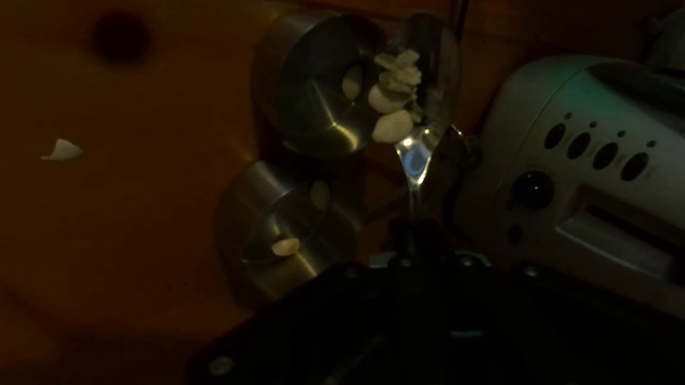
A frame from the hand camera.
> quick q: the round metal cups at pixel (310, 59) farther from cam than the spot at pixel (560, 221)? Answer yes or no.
no
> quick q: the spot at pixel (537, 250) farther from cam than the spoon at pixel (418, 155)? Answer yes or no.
yes
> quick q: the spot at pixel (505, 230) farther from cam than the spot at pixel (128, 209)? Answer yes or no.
yes
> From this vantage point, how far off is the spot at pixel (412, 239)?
146 mm
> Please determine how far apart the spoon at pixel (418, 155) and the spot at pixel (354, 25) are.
60 mm
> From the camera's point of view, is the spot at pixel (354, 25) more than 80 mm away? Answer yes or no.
yes
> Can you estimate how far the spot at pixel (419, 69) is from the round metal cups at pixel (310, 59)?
44 mm
